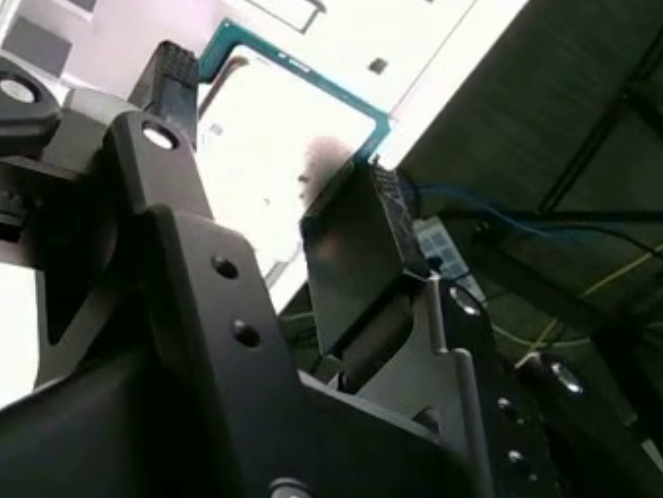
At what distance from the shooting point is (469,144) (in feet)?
4.50

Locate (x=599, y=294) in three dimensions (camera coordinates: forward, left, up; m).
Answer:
(1.590, -0.507, -0.089)

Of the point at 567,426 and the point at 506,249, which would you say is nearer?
the point at 567,426

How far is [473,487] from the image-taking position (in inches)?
3.50

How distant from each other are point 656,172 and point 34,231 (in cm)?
144.7

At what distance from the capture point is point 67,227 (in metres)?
0.11

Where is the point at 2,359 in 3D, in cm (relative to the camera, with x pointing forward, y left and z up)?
(46.4, 20.5, -6.9)

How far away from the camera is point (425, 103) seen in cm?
40.3

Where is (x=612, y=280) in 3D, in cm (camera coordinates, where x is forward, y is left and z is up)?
(157.0, -52.5, -6.2)

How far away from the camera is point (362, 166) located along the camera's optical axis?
0.16 meters

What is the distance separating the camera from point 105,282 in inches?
3.91

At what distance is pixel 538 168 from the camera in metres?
1.41

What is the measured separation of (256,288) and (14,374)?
17.05 inches

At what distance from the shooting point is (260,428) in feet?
0.24

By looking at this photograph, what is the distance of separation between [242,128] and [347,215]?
2.7 cm

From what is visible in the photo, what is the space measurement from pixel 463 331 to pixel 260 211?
56mm

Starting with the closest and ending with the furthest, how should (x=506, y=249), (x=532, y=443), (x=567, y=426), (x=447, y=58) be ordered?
(x=532, y=443) → (x=567, y=426) → (x=447, y=58) → (x=506, y=249)

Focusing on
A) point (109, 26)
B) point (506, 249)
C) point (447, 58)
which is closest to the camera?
point (109, 26)

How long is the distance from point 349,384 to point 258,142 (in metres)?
0.05

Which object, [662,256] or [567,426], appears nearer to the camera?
[567,426]

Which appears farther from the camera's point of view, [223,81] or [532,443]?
[223,81]

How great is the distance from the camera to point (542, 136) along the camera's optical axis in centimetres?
137.8

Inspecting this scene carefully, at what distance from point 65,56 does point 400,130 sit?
0.555 ft
